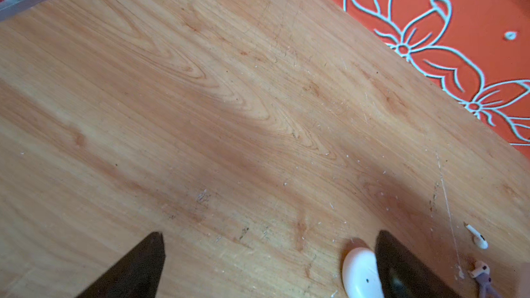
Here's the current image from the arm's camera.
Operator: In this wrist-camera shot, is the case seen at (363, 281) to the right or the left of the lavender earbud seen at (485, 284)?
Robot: left
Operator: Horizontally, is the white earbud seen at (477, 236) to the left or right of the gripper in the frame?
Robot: right
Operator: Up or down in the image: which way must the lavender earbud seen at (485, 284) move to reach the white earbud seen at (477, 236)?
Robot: up
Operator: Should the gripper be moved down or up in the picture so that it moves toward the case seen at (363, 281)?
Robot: down
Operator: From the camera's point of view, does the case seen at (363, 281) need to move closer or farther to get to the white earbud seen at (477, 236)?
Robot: farther
